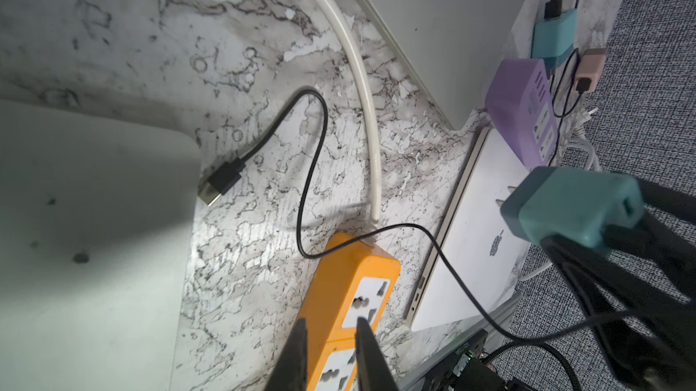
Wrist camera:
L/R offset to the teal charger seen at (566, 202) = right by 11.6 cm
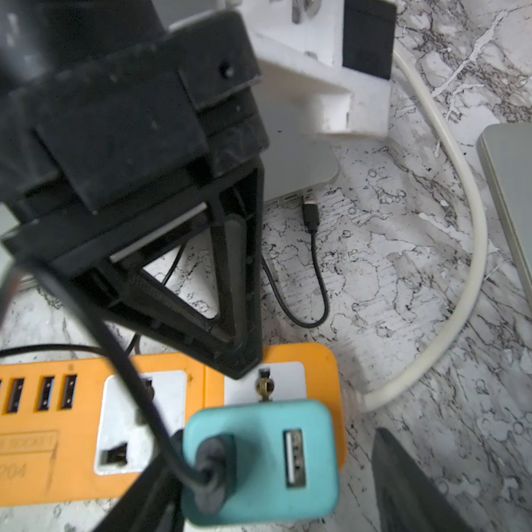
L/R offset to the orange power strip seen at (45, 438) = left by 9.5 cm
